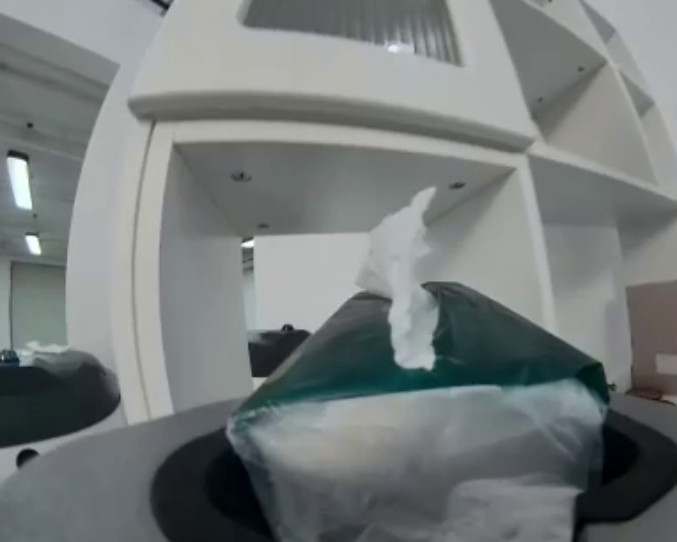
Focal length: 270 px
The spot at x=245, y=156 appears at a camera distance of 6.8 inches.
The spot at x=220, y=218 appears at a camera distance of 10.4 inches.
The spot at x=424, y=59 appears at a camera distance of 6.4 inches.
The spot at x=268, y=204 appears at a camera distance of 10.2 inches.
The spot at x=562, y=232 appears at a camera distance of 25.9 inches.
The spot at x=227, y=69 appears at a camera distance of 5.5 inches.
